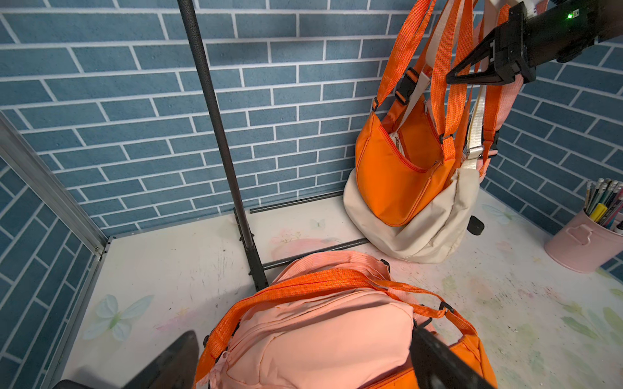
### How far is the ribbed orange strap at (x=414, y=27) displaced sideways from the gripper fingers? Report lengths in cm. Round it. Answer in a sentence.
To line the gripper up with the ribbed orange strap at (x=414, y=27), it needs to move 17 cm right.

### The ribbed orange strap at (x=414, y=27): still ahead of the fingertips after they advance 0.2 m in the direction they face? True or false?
True

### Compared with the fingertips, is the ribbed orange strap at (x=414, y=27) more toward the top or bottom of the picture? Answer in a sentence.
The ribbed orange strap at (x=414, y=27) is nearer the top of the picture than the fingertips.

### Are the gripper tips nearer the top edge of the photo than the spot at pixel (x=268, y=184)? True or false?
False.

